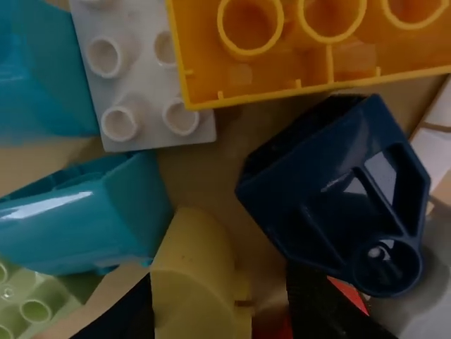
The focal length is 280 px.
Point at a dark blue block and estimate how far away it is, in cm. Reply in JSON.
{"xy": [338, 198], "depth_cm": 5.5}
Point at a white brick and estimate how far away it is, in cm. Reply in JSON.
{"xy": [144, 85], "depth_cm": 6.8}
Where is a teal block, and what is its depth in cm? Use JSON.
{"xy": [91, 215], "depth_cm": 5.7}
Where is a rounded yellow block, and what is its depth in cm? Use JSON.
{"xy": [192, 272], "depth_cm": 6.1}
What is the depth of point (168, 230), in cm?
7.9
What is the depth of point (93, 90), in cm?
6.9
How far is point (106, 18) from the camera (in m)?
0.07
